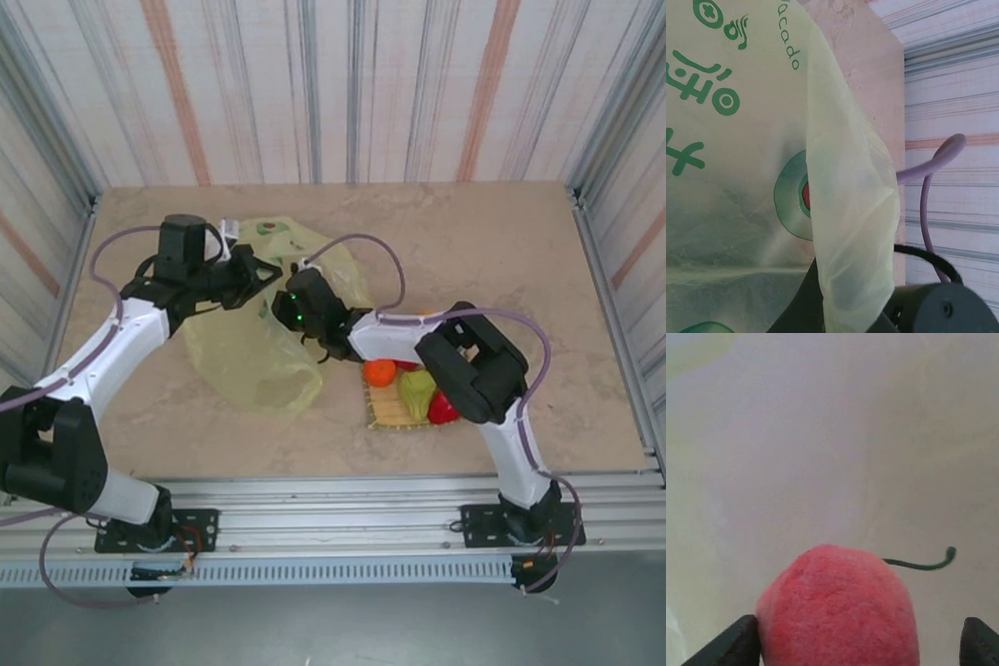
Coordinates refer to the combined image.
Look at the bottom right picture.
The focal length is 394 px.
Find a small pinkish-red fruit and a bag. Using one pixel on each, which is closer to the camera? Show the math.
Small pinkish-red fruit: pixel (840, 636), depth ≈ 9.0 cm
Bag: pixel (941, 418), depth ≈ 18.0 cm
Comparison: 9.0 < 18.0
Closer: small pinkish-red fruit
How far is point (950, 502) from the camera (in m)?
0.16
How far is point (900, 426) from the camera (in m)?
0.19
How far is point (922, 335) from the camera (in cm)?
20.5
